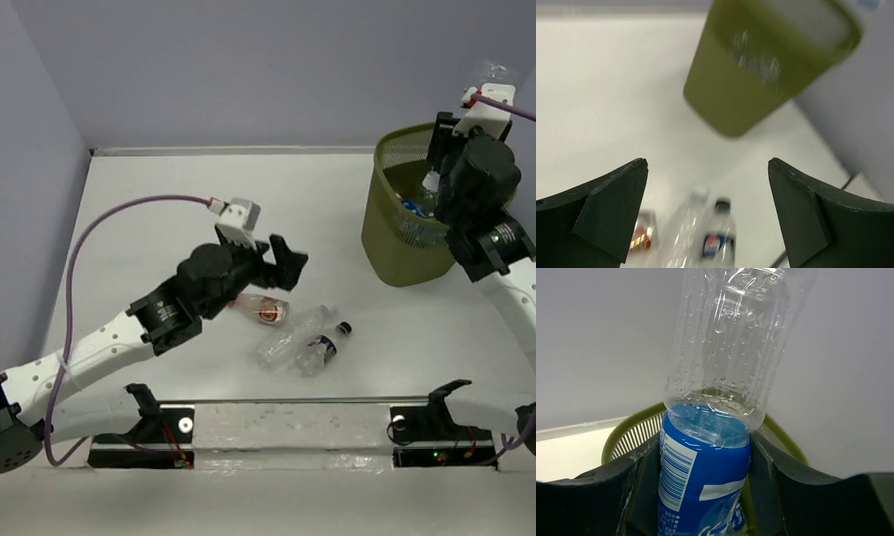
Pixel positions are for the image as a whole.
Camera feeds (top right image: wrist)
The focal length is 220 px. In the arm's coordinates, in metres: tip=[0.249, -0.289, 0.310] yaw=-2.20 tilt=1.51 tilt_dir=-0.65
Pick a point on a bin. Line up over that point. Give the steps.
Bin: pixel (759, 67)
Spot straight below the gripper: (648, 231)
Gap right in the image ≈ 0.102 m
Gap up in the image ≈ 0.218 m
Image right, in the arm's axes = (cos(yaw), sin(yaw)) = (cos(-2.20), sin(-2.20)) = (-0.589, -0.808)
Image up, in the arm's axes = (-sin(yaw), cos(yaw)) = (0.808, -0.589)
Move = gap right × image right + gap up × image up = 0.102 × (-0.589, -0.808) + 0.218 × (0.808, -0.589) = (0.116, -0.211) m
New position = tip + move = (0.249, -0.289) + (0.116, -0.211) = (0.365, -0.500) m
Distance to move = √(0.116² + (-0.211)²) = 0.241 m
Lined up to begin with (within 0.02 m)? 0.241 ≥ 0.02, so no
